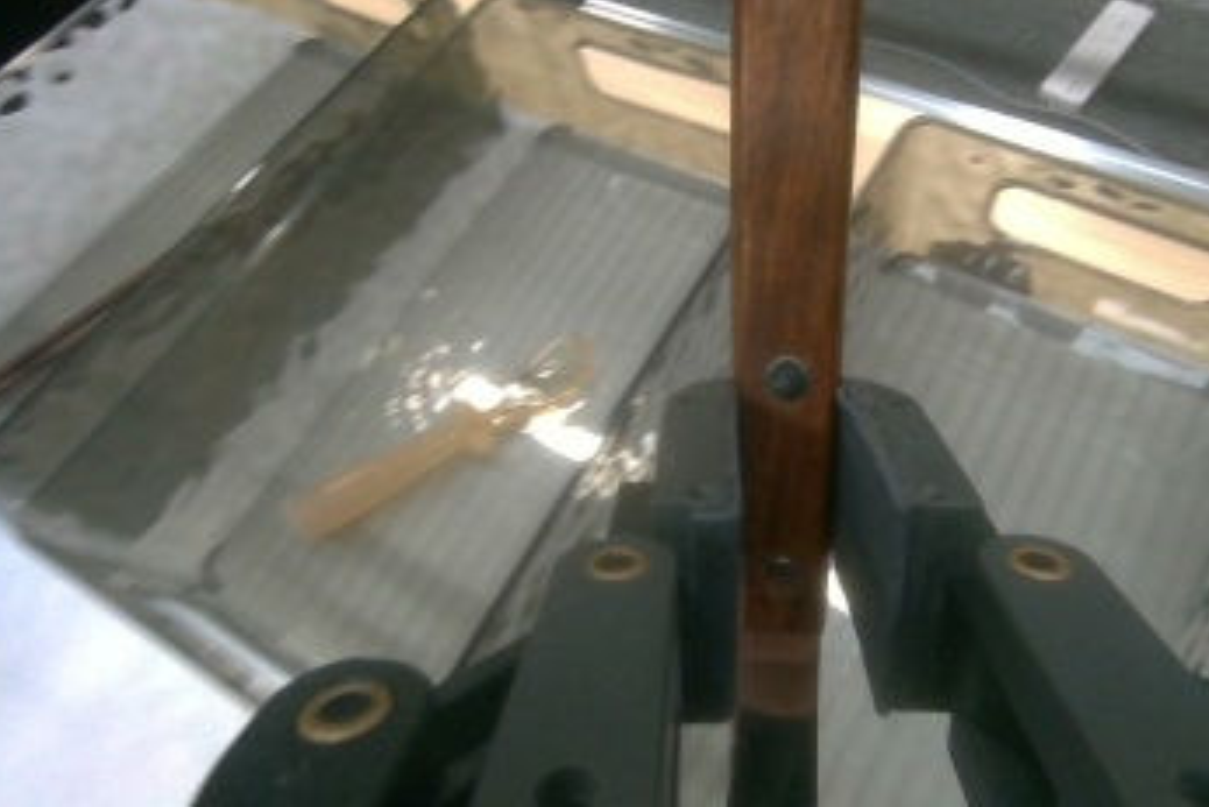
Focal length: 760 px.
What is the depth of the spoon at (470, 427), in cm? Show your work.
True span ~ 13.0 cm
Opposite edges: (302, 530), (592, 354)
Span in the image = sqrt((592 - 302)**2 + (530 - 354)**2) = 339 px
Distance from the camera = focal length * true span / span in the image = 760 * 13.0 / 339 = 29.1 cm
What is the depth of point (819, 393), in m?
0.09
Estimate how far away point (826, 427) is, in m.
0.09
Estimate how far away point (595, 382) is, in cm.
31.3
